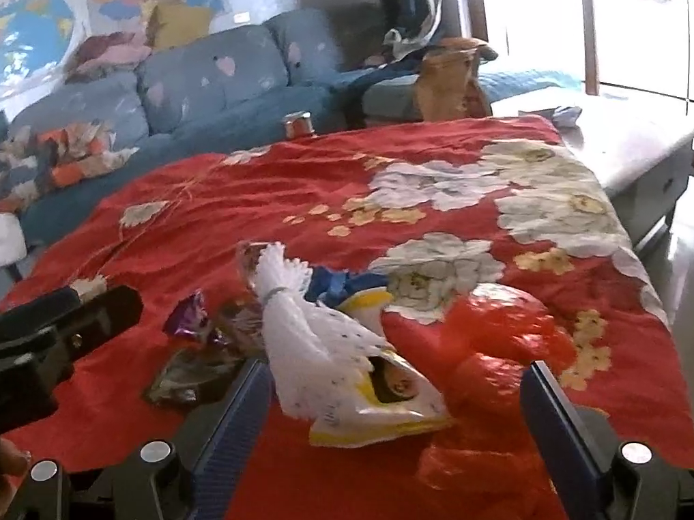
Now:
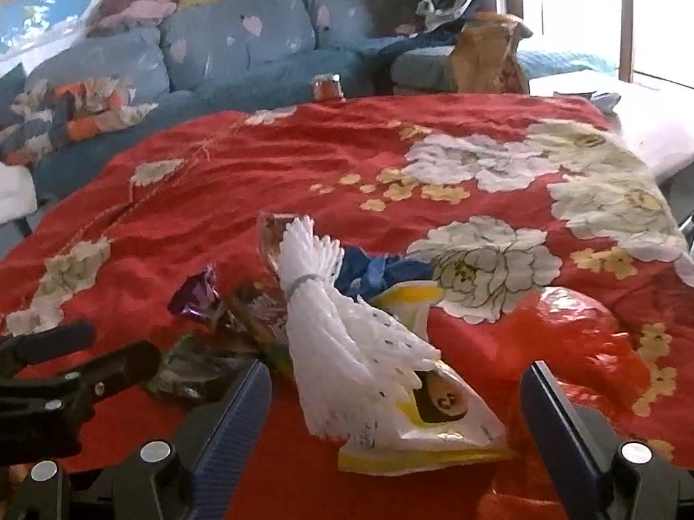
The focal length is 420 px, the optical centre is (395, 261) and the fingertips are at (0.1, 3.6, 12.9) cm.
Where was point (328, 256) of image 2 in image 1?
[297, 274]
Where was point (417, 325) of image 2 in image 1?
[372, 325]
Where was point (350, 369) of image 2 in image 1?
[315, 359]
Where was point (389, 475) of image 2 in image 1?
[352, 446]
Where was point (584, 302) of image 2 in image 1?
[513, 293]
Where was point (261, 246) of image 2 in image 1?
[241, 271]
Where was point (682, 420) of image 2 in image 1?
[618, 390]
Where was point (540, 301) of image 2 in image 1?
[472, 295]
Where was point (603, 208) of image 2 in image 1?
[545, 215]
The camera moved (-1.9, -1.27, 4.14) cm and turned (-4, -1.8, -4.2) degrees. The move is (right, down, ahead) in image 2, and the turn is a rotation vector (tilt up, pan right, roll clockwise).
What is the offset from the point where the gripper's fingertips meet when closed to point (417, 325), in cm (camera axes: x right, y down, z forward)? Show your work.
Same point in image 1: (372, 325)
Lens distortion: small
With the camera's turn undone = (372, 325) rotated by (4, 1.8, 4.2) degrees = (382, 294)
Shift in x = 382 - 417 = -35 px
Pixels from centre = 382 - 395 = -13 px
Depth = (focal length · move right - pixels from centre · move ahead) / shift = (420 · (-1.9) - (-13) · 4.14) / (-35) = (-798 - (-53.82)) / (-35) = -744.18 / (-35) = 21.3 cm
Right of the camera = (x - centre x) · depth / focal length = (417 - 395) · 21.3 / 420 = 1.1 cm
Down from the camera = (y - centre y) · depth / focal length = (325 - 261) · 21.3 / 420 = 3.2 cm
Offset = (right, down, depth) - fingertips = (1.1, 3.2, 21.3) - (0.1, 3.6, 12.9) = (1.0, -0.4, 8.4) cm
Between the fingers? no
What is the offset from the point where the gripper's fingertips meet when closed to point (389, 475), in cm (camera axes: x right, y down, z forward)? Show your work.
Same point in image 1: (352, 446)
Lens distortion: noticeable, but triangulation still works here
With the camera's turn undone = (352, 446) rotated by (4, 1.8, 4.2) degrees = (354, 408)
Shift in y = 408 - 475 = -67 px
Pixels from centre = 408 - 261 = 147 px
Depth = (focal length · move down - pixels from centre · move ahead) / shift = (420 · (-1.27) - 147 · 4.14) / (-67) = (-533.4 - 608.58) / (-67) = -1141.98 / (-67) = 17.0 cm
Right of the camera ≈ -0.2 cm
Down from the camera ≈ 9.6 cm
Offset = (right, down, depth) - fingertips = (-0.2, 9.6, 17.0) - (0.1, 3.6, 12.9) = (-0.3, 6.0, 4.1) cm
Between the fingers? no
